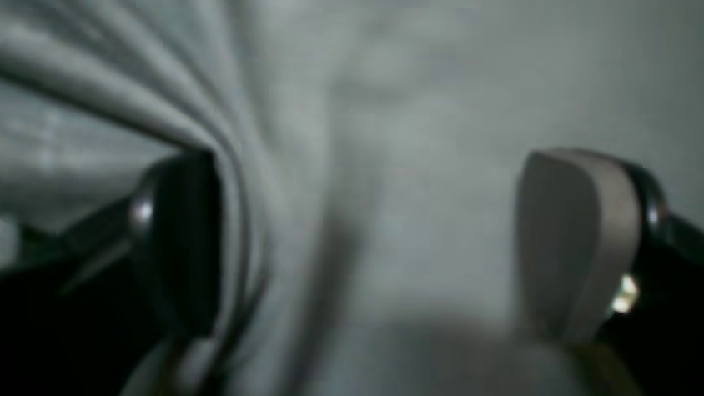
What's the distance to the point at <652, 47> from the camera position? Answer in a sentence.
The point at <652, 47> sits about 5.0 inches away.

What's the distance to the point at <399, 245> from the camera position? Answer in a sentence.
The point at <399, 245> sits about 4.3 inches away.

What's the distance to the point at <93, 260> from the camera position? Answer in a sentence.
The point at <93, 260> sits about 2.8 inches away.

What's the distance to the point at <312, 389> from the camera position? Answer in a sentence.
The point at <312, 389> sits about 4.2 inches away.

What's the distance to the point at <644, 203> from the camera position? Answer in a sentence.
The point at <644, 203> sits about 2.7 inches away.

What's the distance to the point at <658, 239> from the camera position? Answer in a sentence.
The point at <658, 239> sits about 2.6 inches away.

